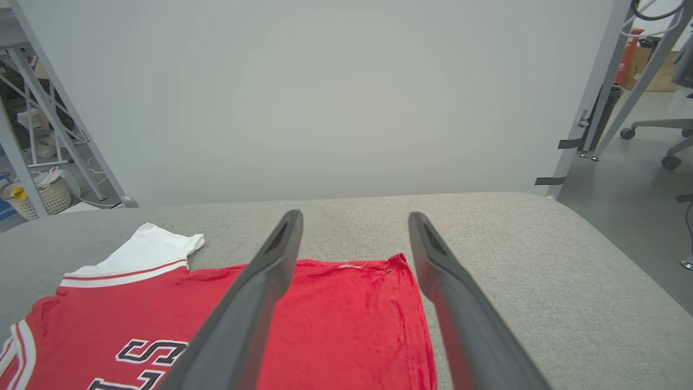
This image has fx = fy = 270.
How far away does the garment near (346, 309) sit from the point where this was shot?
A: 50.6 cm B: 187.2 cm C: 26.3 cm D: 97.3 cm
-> C
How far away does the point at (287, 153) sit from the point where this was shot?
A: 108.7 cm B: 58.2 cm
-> B
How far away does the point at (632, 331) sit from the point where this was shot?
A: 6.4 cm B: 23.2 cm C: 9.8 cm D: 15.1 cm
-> B
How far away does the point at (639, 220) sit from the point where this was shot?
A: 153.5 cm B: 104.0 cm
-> B
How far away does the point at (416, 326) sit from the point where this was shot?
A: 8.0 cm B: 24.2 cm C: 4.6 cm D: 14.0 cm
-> B
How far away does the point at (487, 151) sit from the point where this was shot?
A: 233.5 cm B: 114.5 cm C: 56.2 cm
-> C
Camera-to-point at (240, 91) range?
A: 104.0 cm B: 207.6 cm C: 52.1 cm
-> C
